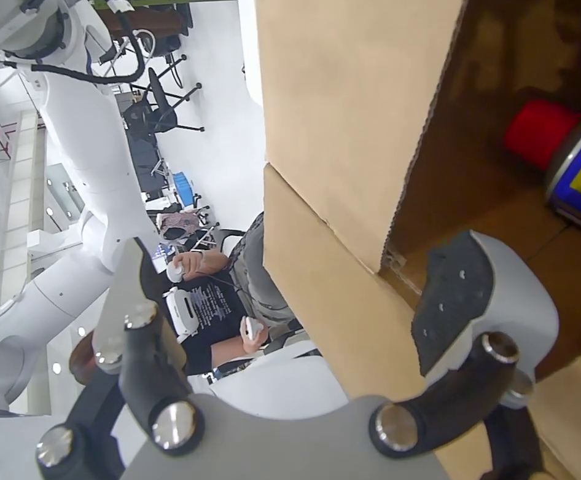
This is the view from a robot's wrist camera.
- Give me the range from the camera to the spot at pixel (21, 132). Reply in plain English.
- Approximately 497 cm.
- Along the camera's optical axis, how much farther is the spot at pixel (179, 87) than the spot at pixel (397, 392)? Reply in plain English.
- The spot at pixel (179, 87) is 312 cm farther back.
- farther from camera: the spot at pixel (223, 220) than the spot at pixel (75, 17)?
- Yes.
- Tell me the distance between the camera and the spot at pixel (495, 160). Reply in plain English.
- Roughly 18 cm.
